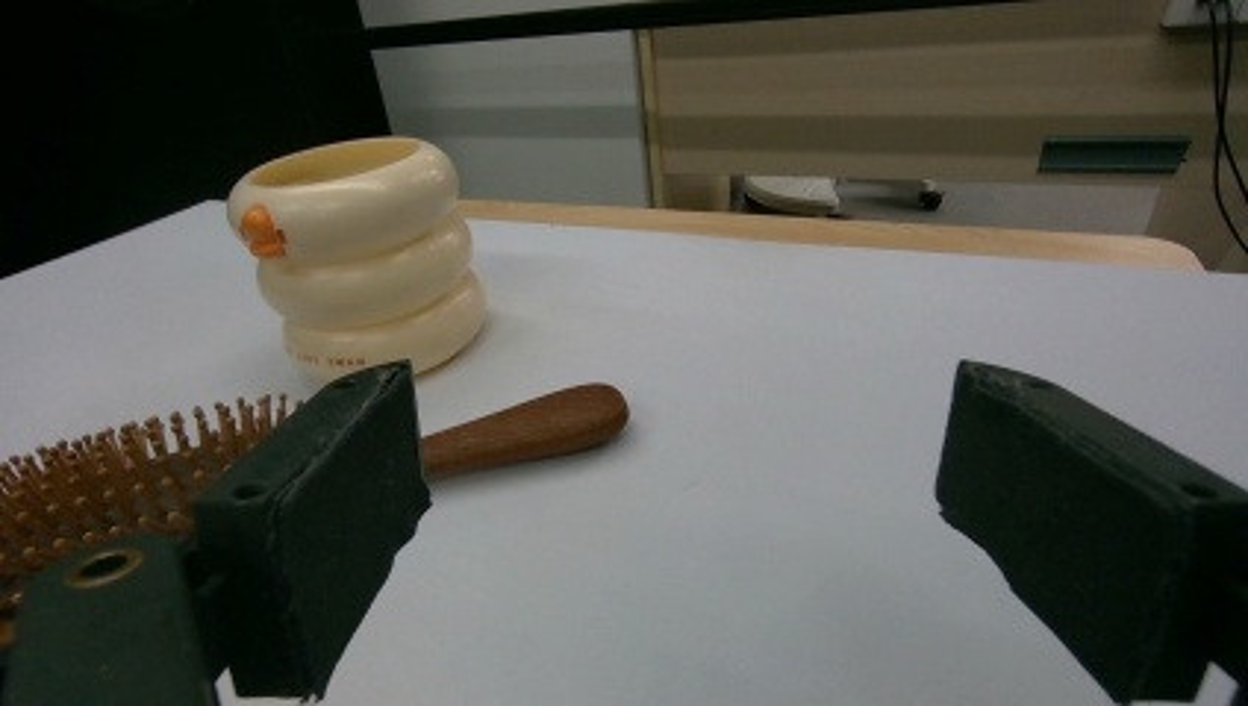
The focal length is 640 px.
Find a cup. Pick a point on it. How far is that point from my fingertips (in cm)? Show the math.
Where the fingertips would meet: at (673, 389), depth: about 11.2 cm
Cup: at (366, 257), depth: about 27.9 cm
Forward = object depth - fingertip depth = 27.9 - 11.2 = 16.7 cm
Right of the fingertips: about -12.1 cm
Down from the fingertips: about -4.8 cm
Total distance = sqrt(forward^2 + right^2 + down^2) = sqrt(16.7^2 + (-12.1)^2 + (-4.8)^2) = 21.2 cm
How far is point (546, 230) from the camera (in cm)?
47.4
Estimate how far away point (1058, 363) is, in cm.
27.0
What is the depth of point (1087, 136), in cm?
116.5
